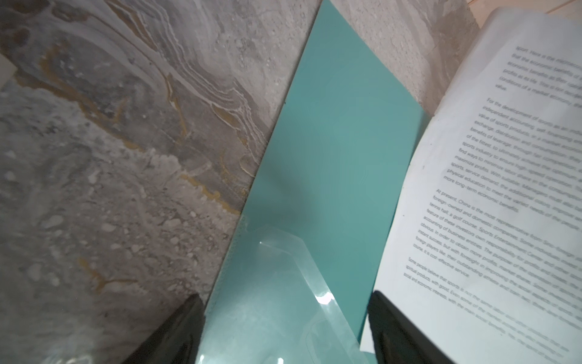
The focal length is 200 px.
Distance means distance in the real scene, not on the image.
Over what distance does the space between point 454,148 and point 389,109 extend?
3.08 inches

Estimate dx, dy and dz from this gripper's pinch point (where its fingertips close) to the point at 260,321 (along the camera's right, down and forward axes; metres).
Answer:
(-0.013, 0.019, 0.019)

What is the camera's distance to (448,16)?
0.233 meters

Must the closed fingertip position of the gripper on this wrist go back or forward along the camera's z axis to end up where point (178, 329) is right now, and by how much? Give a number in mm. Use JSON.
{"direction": "back", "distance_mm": 22}

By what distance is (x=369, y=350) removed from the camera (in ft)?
0.508

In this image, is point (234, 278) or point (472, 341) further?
point (472, 341)

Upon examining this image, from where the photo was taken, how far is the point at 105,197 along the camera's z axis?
8.2 centimetres

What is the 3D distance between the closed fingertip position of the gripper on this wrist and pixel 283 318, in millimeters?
33

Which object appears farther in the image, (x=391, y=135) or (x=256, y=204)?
(x=391, y=135)

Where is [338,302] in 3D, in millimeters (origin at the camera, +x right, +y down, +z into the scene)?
(37, 74, 141)

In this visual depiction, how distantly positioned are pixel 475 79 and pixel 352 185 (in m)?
0.167

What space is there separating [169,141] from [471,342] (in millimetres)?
265

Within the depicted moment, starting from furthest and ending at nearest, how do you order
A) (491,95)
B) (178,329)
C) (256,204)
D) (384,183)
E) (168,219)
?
(491,95)
(384,183)
(256,204)
(168,219)
(178,329)

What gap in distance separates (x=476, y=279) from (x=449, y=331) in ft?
0.161

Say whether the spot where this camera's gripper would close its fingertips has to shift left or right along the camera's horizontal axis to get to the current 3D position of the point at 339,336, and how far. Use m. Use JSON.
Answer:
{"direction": "right", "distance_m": 0.039}

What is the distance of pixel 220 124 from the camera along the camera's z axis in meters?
0.105

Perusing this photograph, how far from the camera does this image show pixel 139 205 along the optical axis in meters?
0.088

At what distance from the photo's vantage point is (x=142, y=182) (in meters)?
0.088

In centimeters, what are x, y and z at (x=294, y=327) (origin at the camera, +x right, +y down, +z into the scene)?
(0.5, 7.9, 12.3)

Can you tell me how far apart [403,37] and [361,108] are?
9.5 cm

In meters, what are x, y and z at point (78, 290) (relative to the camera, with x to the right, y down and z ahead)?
(-0.079, 0.037, 0.078)

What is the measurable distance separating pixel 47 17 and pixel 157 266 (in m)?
0.098

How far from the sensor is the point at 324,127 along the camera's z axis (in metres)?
0.138

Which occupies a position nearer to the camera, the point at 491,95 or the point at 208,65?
the point at 208,65

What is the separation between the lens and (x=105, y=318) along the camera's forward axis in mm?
81

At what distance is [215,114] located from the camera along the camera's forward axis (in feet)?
0.341

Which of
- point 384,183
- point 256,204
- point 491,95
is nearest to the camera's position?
point 256,204
